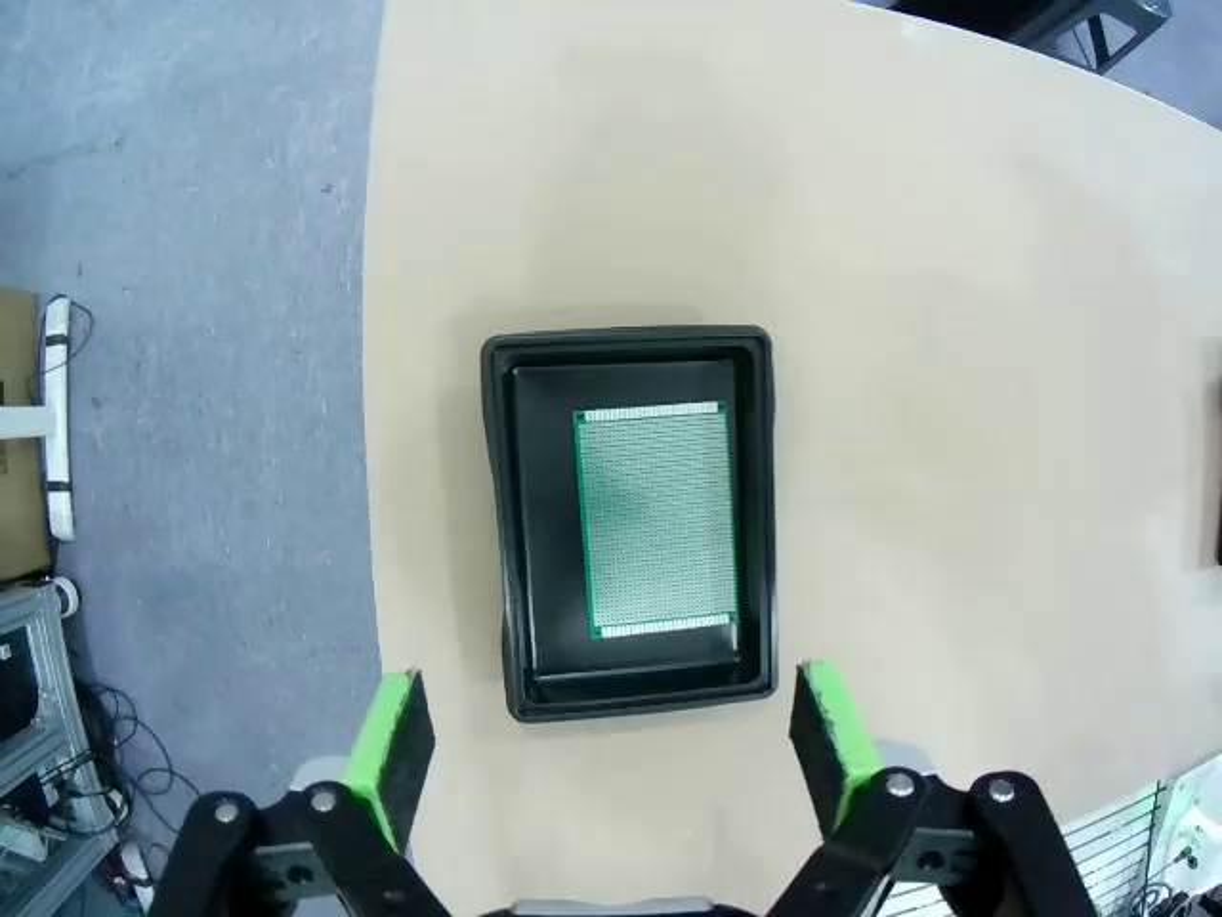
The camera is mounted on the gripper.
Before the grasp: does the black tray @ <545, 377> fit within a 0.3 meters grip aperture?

Yes

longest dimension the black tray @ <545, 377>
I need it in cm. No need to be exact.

19 centimeters end to end.

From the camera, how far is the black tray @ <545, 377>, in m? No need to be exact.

Somewhere near 0.34 meters.

